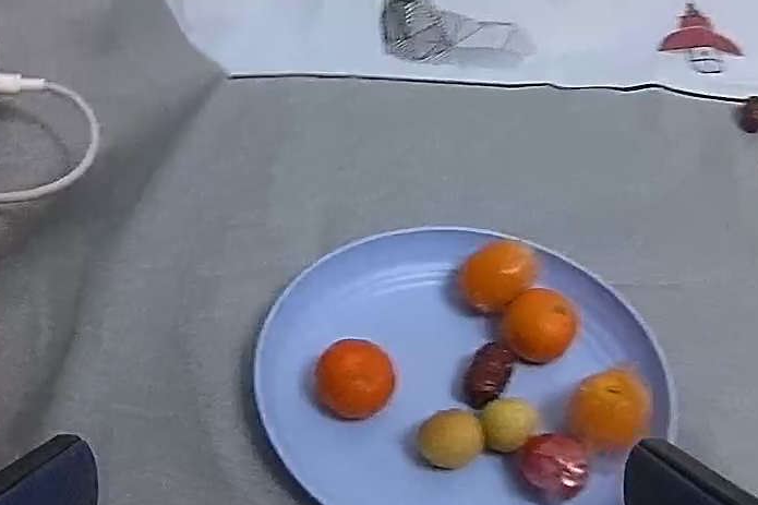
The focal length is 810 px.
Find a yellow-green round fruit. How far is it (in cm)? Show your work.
Pixel: (452, 437)
Edges: (423, 457), (478, 420)
Span in pixels = sqrt((478 - 423)**2 + (457 - 420)**2) = 66 px
True span ~ 3.0 cm
Distance from the camera = focal length * true span / span in pixels = 810 * 3.0 / 66 = 36.8 cm
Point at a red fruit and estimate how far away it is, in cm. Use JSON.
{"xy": [554, 463], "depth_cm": 34.2}
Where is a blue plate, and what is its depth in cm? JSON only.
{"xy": [385, 290], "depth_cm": 43.5}
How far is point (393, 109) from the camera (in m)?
0.581
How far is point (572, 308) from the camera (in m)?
0.409
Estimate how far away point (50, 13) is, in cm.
37.8
